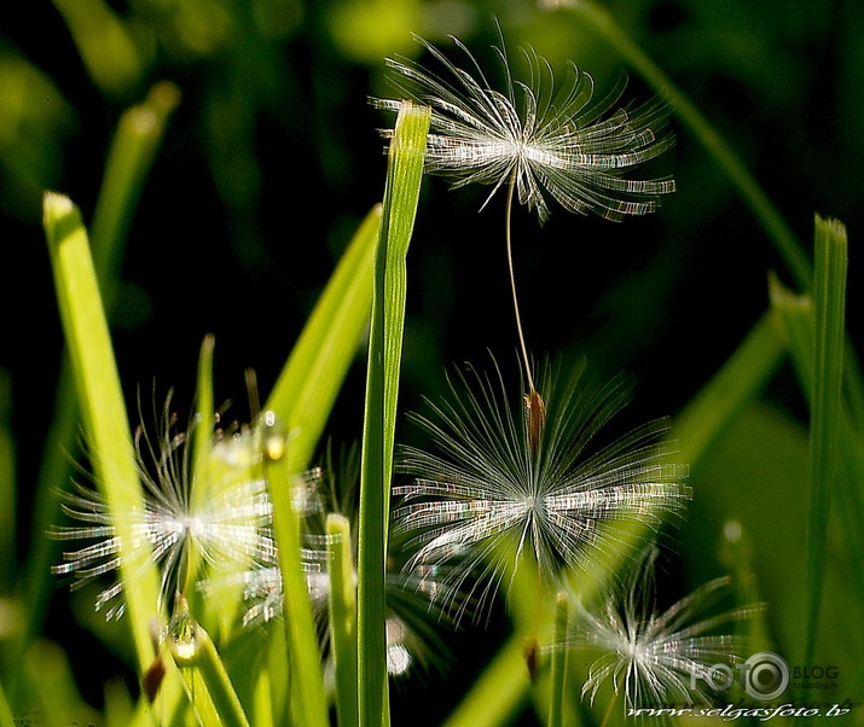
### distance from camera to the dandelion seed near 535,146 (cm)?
6.7

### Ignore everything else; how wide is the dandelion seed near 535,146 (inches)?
0.5

